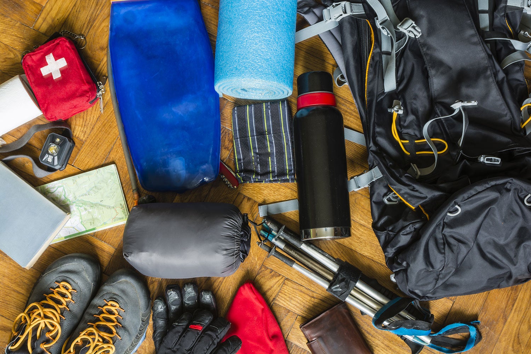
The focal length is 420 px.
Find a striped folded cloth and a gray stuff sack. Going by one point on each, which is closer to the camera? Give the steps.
Striped folded cloth: pixel (264, 143), depth ~ 84.2 cm
Gray stuff sack: pixel (186, 240), depth ~ 70.4 cm
Compare the depths: 70.4 < 84.2
Answer: gray stuff sack
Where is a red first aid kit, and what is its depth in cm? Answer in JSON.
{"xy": [60, 79], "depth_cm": 81.8}
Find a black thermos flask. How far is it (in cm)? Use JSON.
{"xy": [320, 160], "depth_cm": 75.2}
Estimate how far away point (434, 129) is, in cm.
75.1
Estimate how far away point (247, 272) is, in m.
0.864
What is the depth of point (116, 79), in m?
0.833
